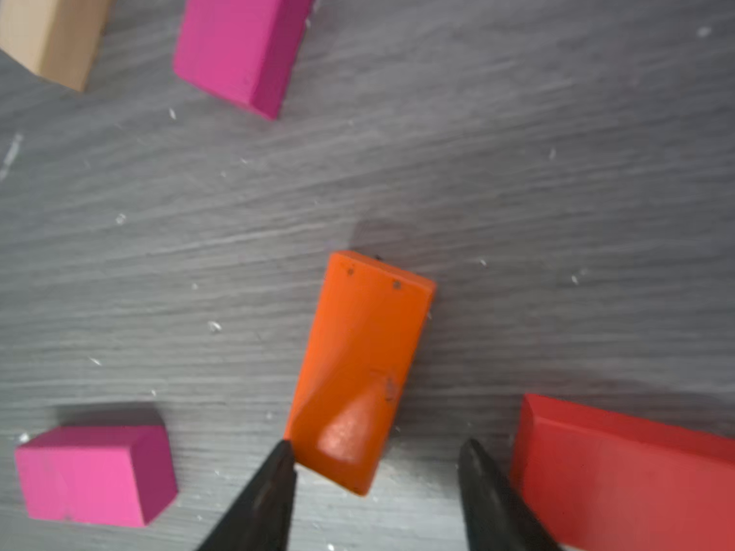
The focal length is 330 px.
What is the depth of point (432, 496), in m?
0.10
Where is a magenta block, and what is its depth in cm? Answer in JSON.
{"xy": [92, 473], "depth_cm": 11.7}
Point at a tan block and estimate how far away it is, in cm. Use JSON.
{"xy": [51, 24], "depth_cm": 10.4}
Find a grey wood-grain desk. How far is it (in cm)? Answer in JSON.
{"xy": [590, 177], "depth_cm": 8.4}
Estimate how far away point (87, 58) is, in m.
0.12
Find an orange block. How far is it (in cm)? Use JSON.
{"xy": [358, 372], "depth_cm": 8.6}
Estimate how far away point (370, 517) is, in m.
0.11
